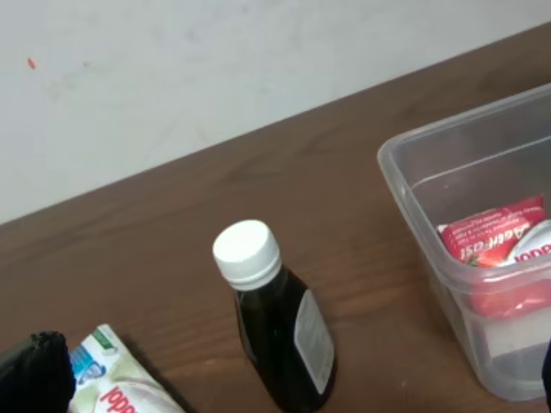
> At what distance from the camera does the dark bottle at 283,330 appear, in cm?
25.1
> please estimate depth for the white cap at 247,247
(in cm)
23.7
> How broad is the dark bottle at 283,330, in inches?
1.7
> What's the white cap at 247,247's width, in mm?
29
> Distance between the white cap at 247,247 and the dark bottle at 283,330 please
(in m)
0.049
